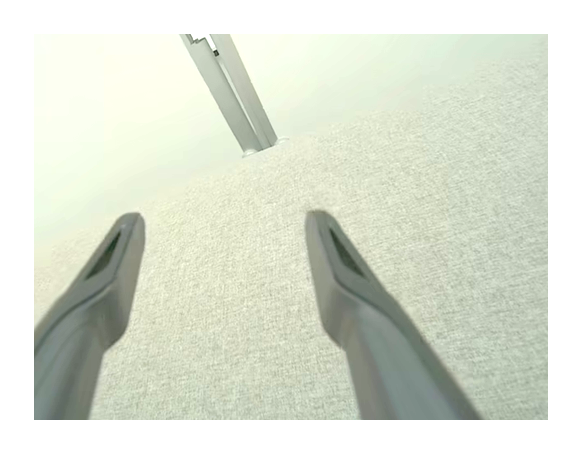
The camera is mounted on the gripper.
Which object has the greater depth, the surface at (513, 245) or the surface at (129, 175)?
The surface at (129, 175), I'd say.
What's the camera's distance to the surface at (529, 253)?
24.9 centimeters or so.
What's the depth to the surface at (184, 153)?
About 81.1 centimeters from the camera.
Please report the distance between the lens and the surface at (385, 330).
Estimated at 8.0 centimeters.
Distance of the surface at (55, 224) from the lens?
Somewhere near 91.8 centimeters.
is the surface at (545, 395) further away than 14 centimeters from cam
Yes
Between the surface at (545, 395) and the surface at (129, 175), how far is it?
80.5 centimeters
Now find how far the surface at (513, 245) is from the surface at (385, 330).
Roughly 20.5 centimeters in a straight line.
